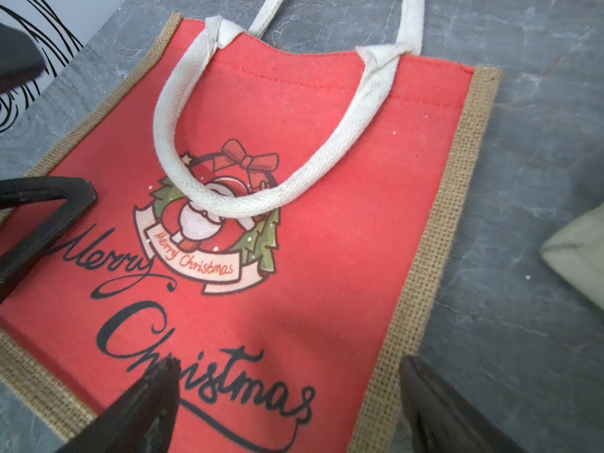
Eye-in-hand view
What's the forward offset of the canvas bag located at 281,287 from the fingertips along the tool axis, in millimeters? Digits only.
52
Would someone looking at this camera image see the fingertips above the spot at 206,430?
Yep
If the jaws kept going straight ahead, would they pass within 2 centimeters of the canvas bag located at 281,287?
Yep
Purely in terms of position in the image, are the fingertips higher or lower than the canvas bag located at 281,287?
Lower
